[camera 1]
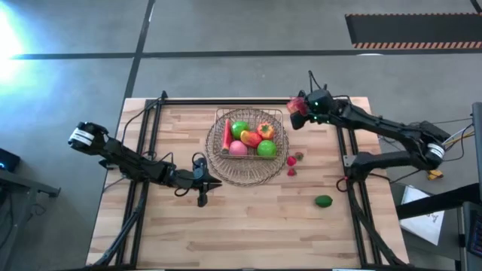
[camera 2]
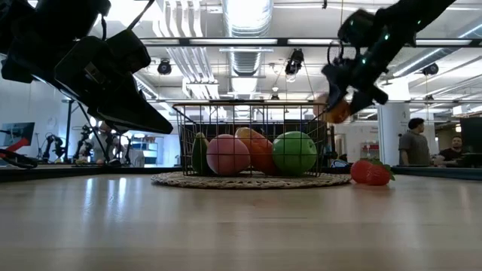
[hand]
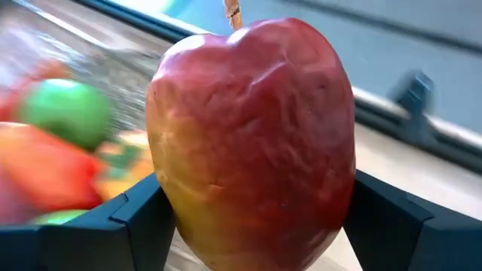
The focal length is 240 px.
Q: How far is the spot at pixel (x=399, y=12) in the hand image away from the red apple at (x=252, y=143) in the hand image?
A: approx. 1.402 metres
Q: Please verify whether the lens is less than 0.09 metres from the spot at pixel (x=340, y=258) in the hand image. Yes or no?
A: no
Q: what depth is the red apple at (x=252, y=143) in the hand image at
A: approx. 0.065 metres
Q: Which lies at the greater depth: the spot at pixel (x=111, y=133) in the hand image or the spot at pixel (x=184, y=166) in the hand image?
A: the spot at pixel (x=111, y=133) in the hand image
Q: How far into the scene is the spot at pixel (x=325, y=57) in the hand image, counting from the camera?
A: approx. 0.070 metres
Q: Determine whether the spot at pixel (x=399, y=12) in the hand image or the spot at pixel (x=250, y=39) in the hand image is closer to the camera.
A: the spot at pixel (x=250, y=39) in the hand image
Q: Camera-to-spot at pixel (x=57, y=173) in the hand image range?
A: approx. 0.211 metres
